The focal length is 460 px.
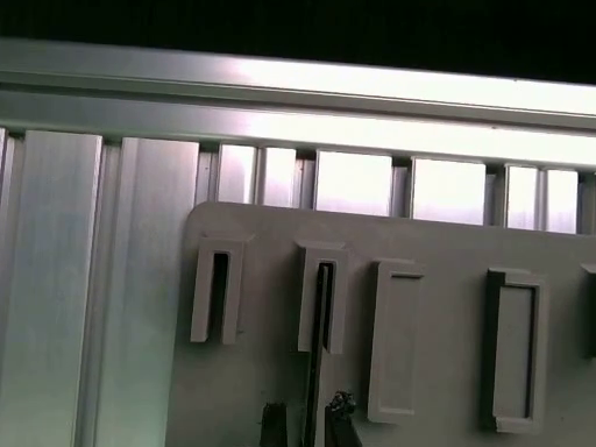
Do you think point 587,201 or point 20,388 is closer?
point 20,388

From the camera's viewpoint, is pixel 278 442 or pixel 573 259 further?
pixel 573 259

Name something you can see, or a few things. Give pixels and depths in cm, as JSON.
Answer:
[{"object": "grey holder", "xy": [235, 397], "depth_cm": 17.8}]

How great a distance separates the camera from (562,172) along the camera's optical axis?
0.20 metres

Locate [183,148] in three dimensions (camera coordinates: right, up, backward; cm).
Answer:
(-4.6, 3.0, -18.4)

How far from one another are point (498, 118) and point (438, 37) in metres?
0.92

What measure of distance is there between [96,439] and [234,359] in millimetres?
64

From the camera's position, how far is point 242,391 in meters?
0.18

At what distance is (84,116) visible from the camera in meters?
0.18

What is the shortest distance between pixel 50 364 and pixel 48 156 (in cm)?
8.3

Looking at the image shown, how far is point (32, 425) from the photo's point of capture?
0.574 ft

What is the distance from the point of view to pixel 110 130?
18.1 centimetres

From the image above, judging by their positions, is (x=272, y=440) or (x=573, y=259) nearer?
(x=272, y=440)

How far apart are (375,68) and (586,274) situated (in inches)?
4.70

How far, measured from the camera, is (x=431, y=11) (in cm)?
101.9

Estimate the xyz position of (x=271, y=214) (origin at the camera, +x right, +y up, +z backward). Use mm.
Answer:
(-10, 3, -181)

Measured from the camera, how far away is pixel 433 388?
184 mm

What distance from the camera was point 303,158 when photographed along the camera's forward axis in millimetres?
190
